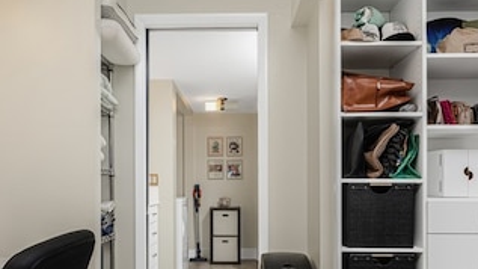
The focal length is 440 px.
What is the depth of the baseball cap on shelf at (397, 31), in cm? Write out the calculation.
Edge pixels: (380, 35), (414, 36)
Actual size: about 18.2 cm
Size in the image = sqrt((414 - 380)^2 + (36 - 35)^2) = 34 px
Distance = focal length * actual size / size in the image = 440 * 18.2 / 34 = 235.5 cm
